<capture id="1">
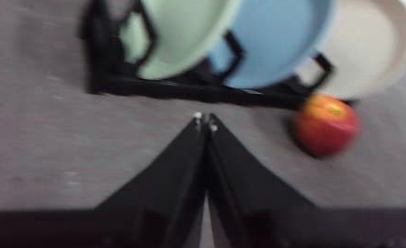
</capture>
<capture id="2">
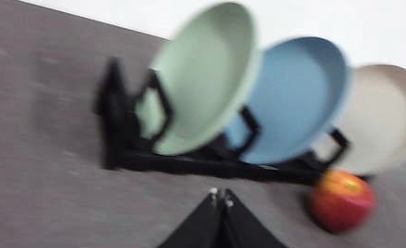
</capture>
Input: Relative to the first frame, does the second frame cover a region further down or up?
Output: Up.
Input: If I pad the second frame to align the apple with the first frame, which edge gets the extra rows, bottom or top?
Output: Bottom.
